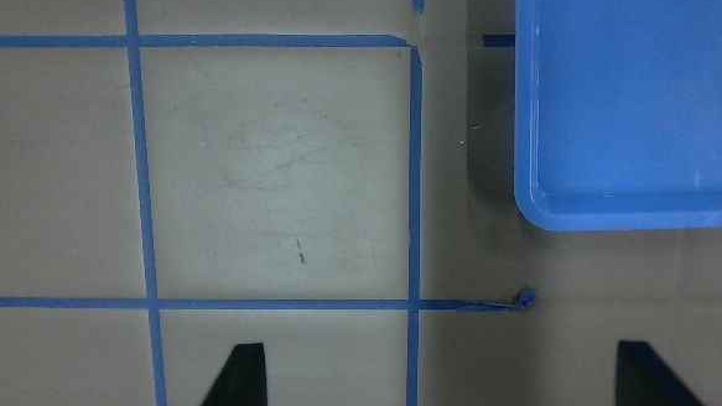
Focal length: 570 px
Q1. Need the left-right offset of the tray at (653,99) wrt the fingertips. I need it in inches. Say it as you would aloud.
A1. right by eight inches

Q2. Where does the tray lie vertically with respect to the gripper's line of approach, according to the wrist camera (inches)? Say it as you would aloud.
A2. up by two inches

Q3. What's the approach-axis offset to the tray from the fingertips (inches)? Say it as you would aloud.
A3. fourteen inches

